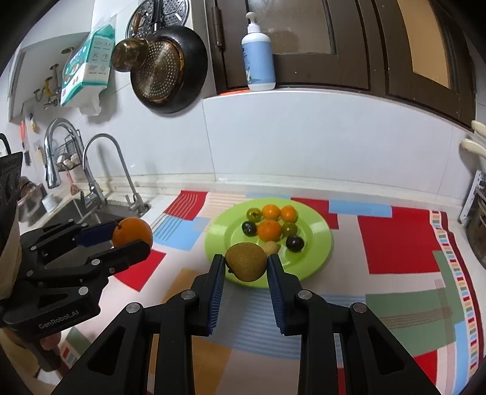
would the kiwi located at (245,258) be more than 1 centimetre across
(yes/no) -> Yes.
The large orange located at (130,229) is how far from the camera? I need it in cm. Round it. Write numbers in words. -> Thirteen centimetres.
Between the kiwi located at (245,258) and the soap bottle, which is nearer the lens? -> The kiwi.
